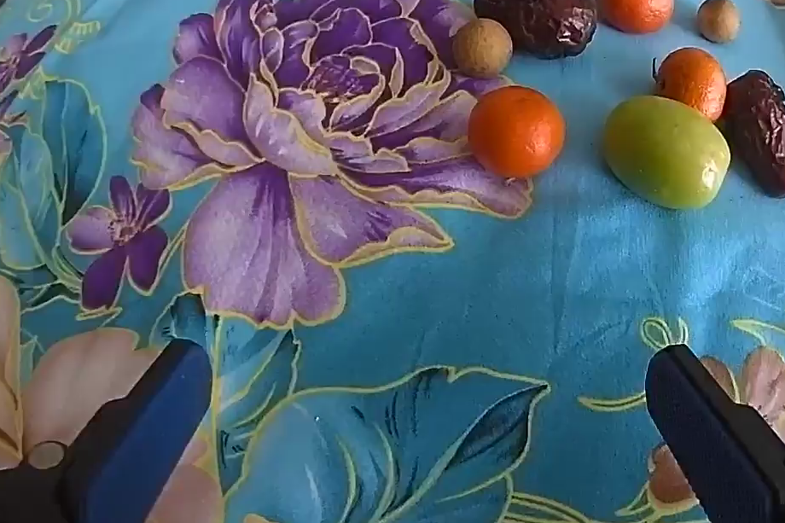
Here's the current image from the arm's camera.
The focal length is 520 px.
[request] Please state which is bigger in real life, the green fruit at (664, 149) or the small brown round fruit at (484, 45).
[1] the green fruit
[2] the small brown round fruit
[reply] [1] the green fruit
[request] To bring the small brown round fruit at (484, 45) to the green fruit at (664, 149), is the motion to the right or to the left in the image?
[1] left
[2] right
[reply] [2] right
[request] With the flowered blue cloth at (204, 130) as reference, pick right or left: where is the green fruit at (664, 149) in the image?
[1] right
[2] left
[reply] [1] right
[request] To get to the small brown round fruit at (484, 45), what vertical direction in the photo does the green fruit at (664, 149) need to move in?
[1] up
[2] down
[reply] [1] up
